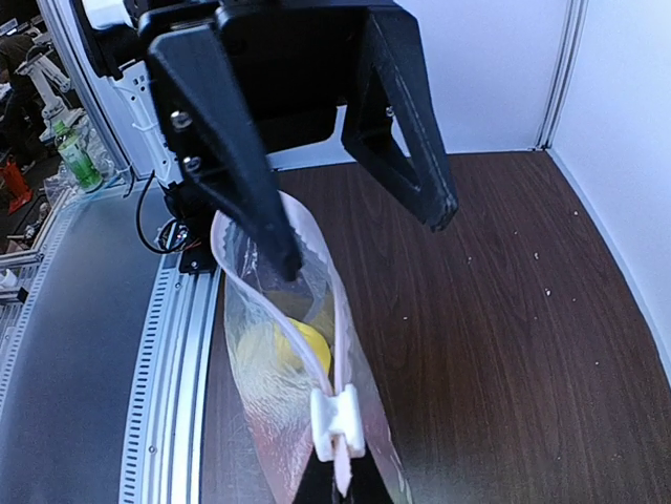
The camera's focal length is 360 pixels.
Prompt: So how far away from us is the spot at (x=146, y=460) in this picture? Answer in centimeters.
Response: 38.0

Prompt: 200 cm: is the spot at (x=382, y=218) farther than that from the camera?
Response: nope

Prompt: Is the spot at (x=244, y=482) more than 71 cm from where the picture was taken?
Response: nope

Prompt: How far into the scene is the spot at (x=391, y=88), counting from the camera? Answer in centimeters.
Response: 10.7

Prompt: What is the Euclidean distance between the spot at (x=146, y=460) and the spot at (x=501, y=386)? Answer in centimeters.
Response: 49.4

Prompt: Distance of the spot at (x=501, y=386) from the lens? Answer in centimeters.
Response: 41.6

